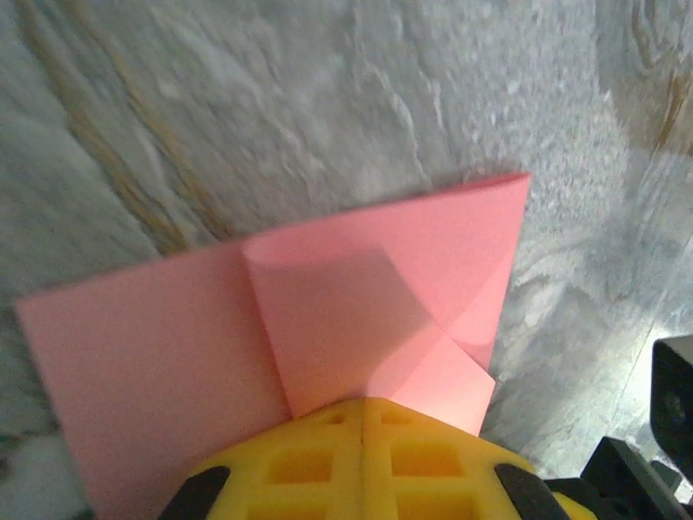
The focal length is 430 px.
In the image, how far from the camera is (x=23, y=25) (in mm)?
38

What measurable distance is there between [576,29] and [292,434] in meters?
0.105

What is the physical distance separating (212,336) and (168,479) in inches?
0.98

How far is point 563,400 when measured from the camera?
0.199 m

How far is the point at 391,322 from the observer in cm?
8.7

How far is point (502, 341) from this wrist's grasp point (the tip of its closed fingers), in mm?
60

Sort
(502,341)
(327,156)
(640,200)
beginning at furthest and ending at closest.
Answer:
1. (640,200)
2. (502,341)
3. (327,156)

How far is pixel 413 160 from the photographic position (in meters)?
0.077

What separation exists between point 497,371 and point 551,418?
0.086m

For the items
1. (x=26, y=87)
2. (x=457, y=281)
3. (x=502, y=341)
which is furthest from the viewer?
(x=502, y=341)

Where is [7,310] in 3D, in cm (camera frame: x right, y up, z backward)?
(-3.7, -0.5, -4.5)

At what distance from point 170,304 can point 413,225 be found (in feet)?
0.150

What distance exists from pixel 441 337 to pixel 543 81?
0.204 ft

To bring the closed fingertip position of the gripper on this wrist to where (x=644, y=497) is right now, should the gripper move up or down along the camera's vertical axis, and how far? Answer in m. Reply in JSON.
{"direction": "down", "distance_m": 0.048}

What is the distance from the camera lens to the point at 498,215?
10.0 cm

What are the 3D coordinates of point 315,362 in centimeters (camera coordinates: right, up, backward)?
(-0.7, -1.8, -7.7)

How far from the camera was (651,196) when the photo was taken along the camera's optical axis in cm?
17.3

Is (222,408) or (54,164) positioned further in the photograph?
(222,408)

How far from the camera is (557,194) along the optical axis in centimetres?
11.8

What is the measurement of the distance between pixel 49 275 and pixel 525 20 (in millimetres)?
91

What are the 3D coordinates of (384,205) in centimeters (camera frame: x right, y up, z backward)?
(0.6, 1.0, -7.6)

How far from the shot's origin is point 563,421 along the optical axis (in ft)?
0.704

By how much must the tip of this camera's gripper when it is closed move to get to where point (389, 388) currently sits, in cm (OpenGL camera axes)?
(0.7, 0.6, -0.2)

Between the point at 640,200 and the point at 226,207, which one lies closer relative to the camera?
the point at 226,207

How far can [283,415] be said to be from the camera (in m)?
0.077

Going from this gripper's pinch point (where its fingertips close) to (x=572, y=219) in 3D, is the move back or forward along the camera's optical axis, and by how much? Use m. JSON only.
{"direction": "forward", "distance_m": 0.037}

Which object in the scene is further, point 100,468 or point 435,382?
point 435,382
